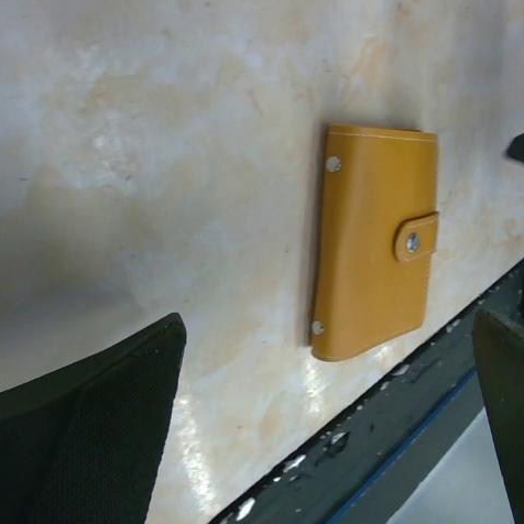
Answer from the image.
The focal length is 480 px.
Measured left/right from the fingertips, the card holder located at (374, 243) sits 0.02m right.
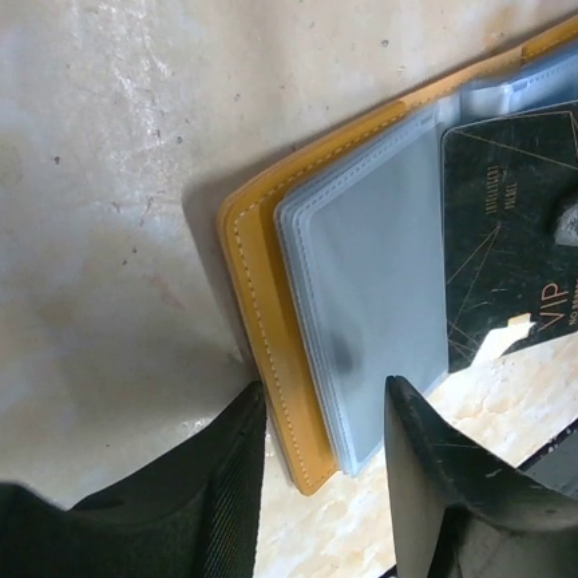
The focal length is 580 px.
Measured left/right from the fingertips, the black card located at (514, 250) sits 0.06m right.
